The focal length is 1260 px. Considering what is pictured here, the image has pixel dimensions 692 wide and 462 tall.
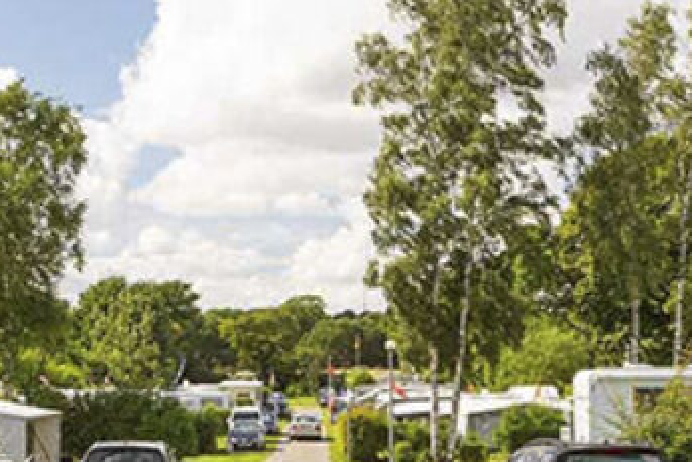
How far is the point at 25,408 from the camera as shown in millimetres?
30964

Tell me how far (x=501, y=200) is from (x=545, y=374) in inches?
792

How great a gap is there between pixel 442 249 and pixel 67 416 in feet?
44.8

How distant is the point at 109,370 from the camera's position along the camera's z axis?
54.8 m

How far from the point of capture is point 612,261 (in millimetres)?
41064

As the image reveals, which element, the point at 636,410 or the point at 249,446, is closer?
the point at 636,410

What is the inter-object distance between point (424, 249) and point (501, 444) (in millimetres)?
10023

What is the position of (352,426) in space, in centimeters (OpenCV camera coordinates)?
(20, 669, 4271)

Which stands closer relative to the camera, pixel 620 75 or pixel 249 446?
pixel 620 75

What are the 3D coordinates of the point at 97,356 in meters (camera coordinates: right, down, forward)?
(-11.16, 5.63, 56.07)

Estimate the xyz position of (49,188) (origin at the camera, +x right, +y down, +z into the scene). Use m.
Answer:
(-9.00, -1.28, 37.99)

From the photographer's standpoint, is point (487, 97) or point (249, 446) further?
point (249, 446)

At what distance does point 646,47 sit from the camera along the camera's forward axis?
40211mm

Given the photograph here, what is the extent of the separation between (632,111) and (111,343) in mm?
28797

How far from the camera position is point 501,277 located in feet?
129

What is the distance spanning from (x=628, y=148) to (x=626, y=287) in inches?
192

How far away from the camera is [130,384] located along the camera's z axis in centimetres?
4558

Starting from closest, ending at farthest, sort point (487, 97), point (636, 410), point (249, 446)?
point (636, 410), point (487, 97), point (249, 446)

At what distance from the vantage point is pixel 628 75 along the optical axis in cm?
4001

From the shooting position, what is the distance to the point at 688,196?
40.4 m

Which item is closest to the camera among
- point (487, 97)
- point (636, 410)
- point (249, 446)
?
point (636, 410)

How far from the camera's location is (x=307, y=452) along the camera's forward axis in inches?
2147

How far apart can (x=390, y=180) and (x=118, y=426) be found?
1244 centimetres
